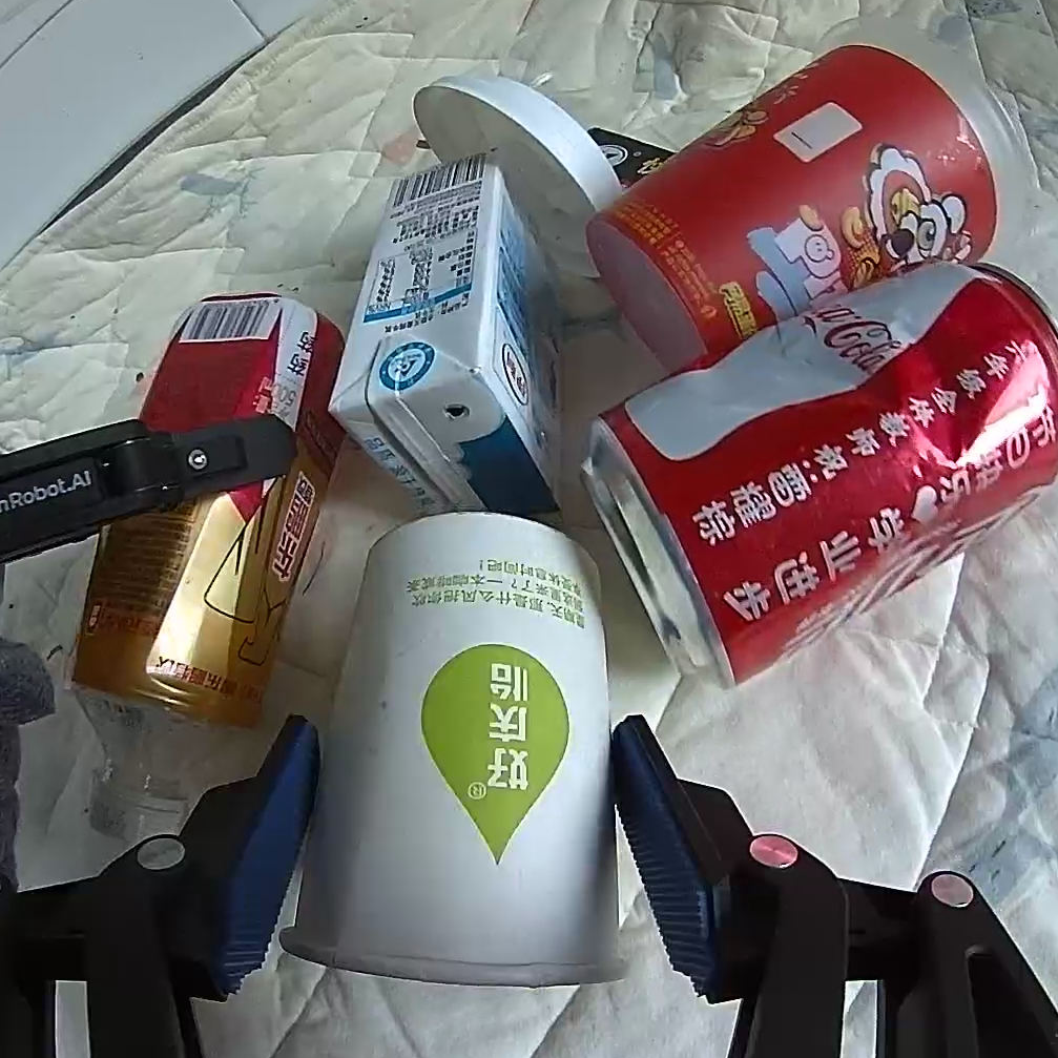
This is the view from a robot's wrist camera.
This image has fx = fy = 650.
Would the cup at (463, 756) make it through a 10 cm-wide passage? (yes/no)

yes

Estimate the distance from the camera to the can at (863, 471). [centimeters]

9.5 cm

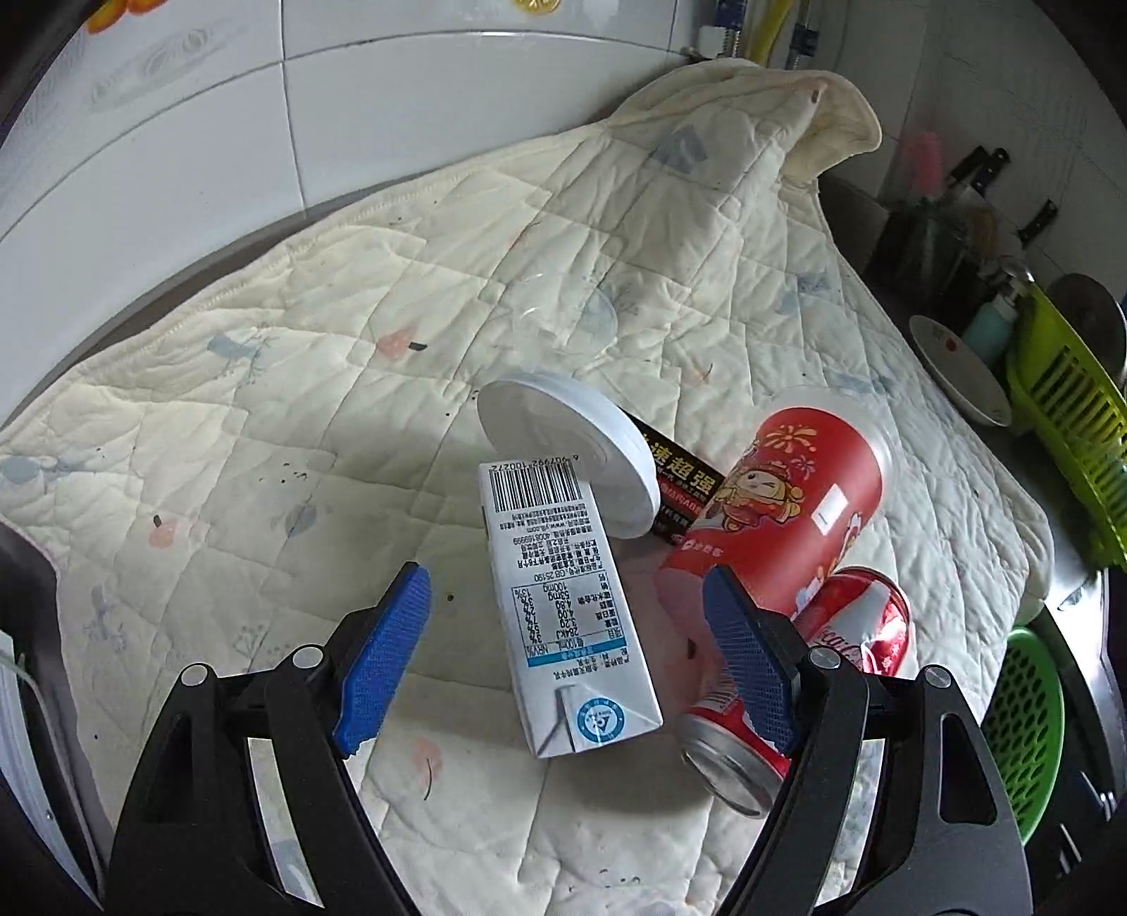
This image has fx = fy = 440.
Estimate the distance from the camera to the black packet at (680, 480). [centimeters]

22.2 cm

